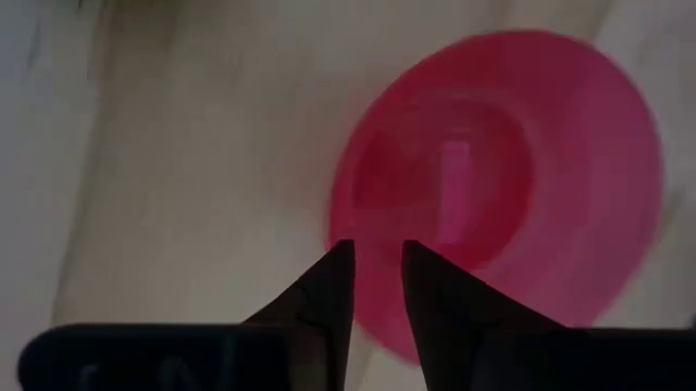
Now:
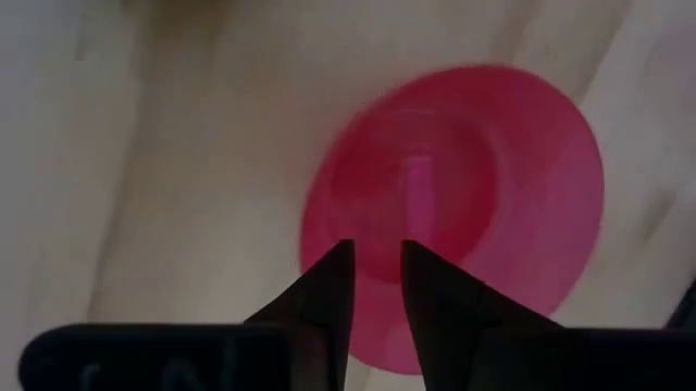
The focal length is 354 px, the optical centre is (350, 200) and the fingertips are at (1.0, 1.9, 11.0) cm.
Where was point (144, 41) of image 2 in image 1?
[103, 45]
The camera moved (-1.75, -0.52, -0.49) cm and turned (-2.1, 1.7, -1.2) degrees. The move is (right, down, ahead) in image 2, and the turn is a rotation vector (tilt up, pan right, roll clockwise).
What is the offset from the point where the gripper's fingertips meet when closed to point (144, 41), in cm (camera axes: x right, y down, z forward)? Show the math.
Match in image 1: (103, 45)
Lens distortion: small
With the camera's turn undone = (103, 45) rotated by (2.1, -1.7, 1.2) degrees = (86, 20)
Parallax in x = 86 - 144 = -58 px
Pixels from centre = 86 - 350 = -264 px
Depth = (focal length * move right - pixels from centre * move ahead) / parallax = (354 * (-1.75) - (-264) * (-0.49)) / (-58) = (-619.5 - 129.36) / (-58) = -748.86 / (-58) = 12.9 cm
Right of the camera = (x - centre x) * depth / focal length = (144 - 350) * 12.9 / 354 = -7.5 cm
Down from the camera = (y - centre y) * depth / focal length = (41 - 200) * 12.9 / 354 = -5.8 cm
From the fingertips = (right, down, depth) - fingertips = (-7.5, -5.8, 12.9) - (1.0, 1.9, 11.0) = (-8.5, -7.7, 1.9) cm
Between the fingers? no
